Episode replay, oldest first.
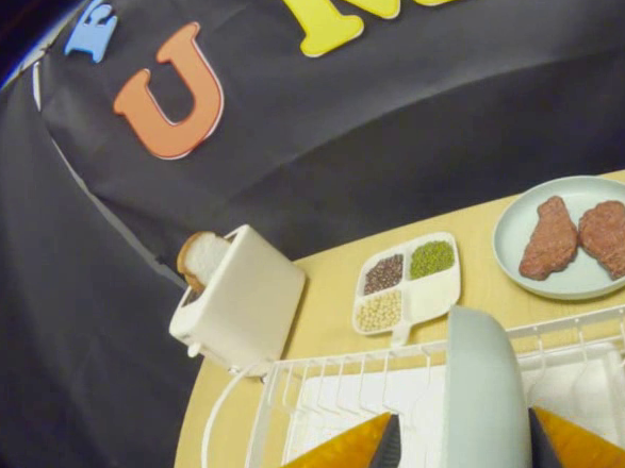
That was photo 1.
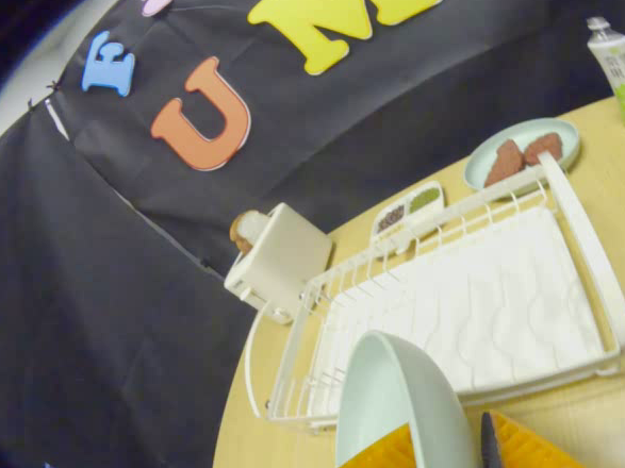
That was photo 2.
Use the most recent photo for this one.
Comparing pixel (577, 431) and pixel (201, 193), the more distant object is pixel (201, 193).
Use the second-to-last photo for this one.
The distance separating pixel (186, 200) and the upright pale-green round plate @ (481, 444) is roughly 803 mm.
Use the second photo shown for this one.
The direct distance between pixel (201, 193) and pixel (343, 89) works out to 515 mm.
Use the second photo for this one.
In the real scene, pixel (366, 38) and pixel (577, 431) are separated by 802 mm, point to point.
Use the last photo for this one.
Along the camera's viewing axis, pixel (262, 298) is 622 mm out.
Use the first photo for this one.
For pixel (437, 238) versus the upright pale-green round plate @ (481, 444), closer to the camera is the upright pale-green round plate @ (481, 444).
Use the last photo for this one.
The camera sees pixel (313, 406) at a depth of 395 mm.
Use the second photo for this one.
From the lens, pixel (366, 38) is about 618 mm away.
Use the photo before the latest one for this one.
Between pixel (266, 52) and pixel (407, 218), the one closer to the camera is pixel (266, 52).
